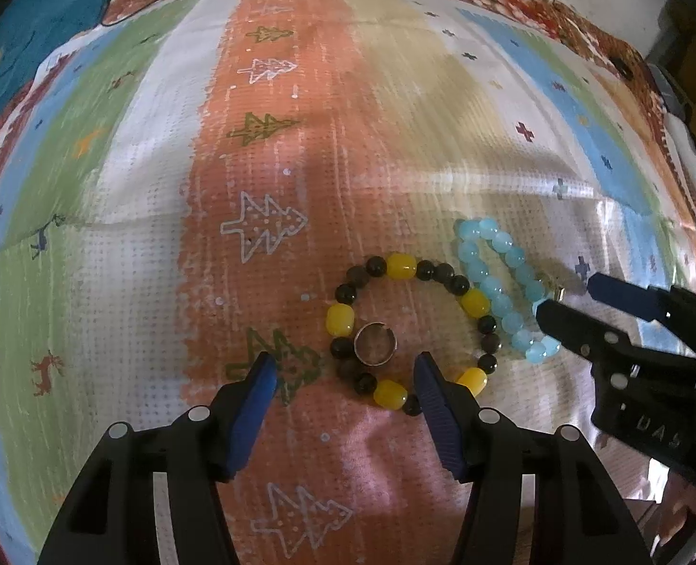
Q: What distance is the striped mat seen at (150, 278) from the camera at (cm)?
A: ~11.4 centimeters
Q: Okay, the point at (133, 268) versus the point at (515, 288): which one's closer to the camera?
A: the point at (133, 268)
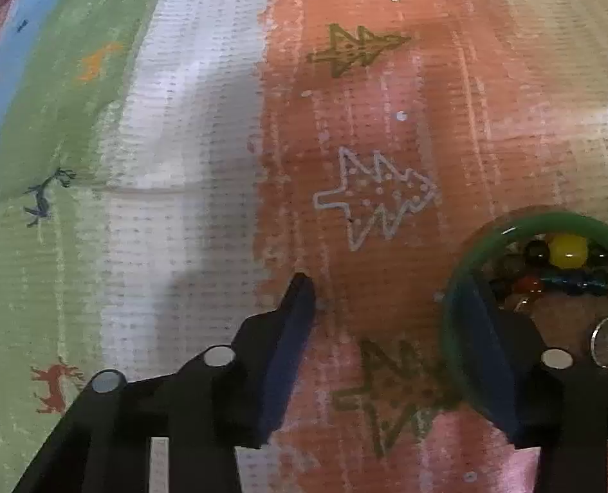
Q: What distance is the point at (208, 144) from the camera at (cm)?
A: ~14.6 centimeters
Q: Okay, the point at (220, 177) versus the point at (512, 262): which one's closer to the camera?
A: the point at (512, 262)
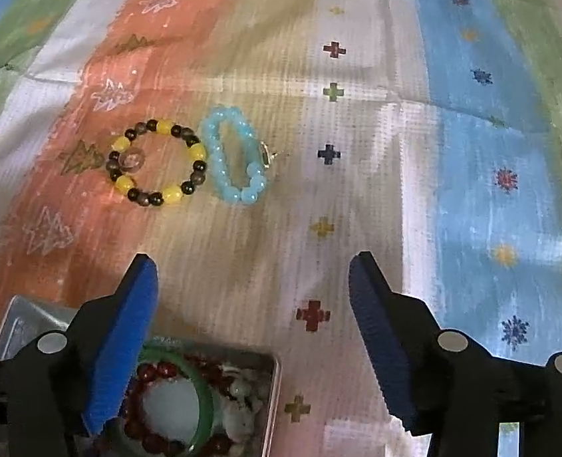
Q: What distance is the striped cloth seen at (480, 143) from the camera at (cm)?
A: ~29.0 centimeters
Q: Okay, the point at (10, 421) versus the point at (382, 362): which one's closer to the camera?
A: the point at (10, 421)
